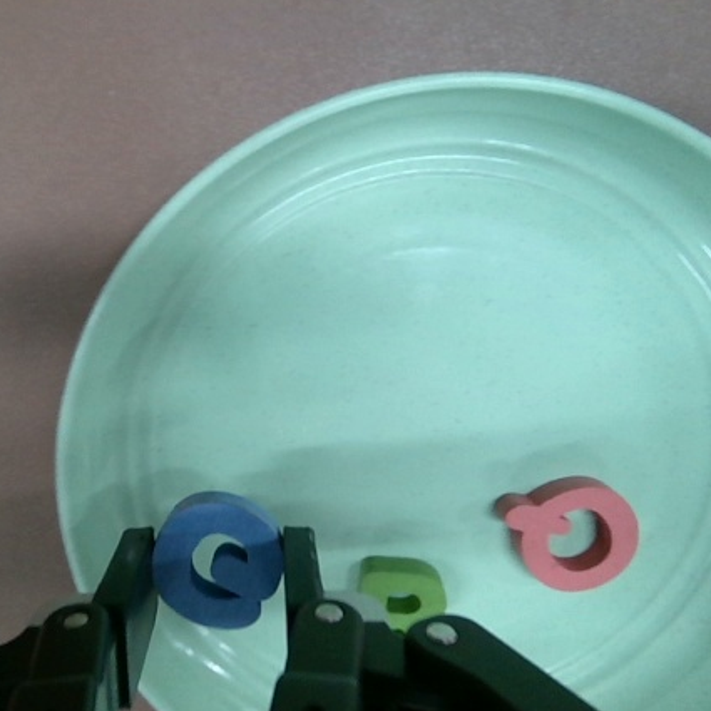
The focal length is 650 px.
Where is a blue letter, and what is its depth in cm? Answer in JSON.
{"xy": [218, 559], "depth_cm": 14.7}
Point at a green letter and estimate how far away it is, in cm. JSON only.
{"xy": [404, 588], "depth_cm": 18.3}
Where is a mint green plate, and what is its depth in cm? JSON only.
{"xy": [422, 258], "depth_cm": 17.1}
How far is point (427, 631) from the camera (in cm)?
10.9
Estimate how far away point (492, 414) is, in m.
0.18
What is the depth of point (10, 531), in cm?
19.5
